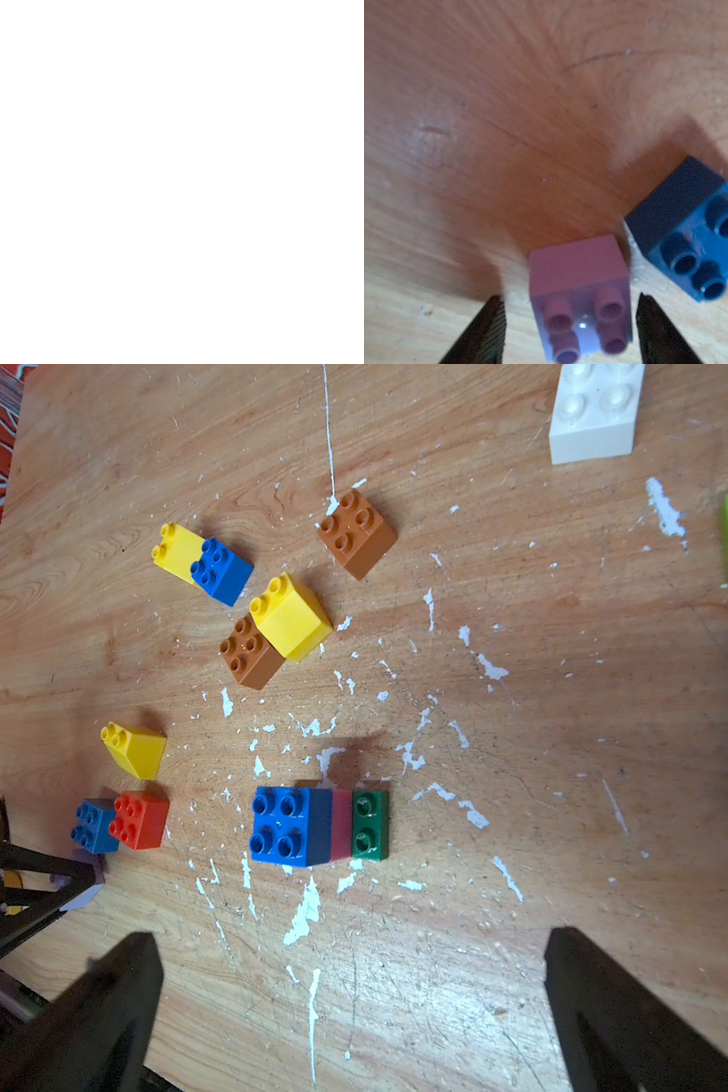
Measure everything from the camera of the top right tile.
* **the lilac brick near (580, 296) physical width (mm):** 30
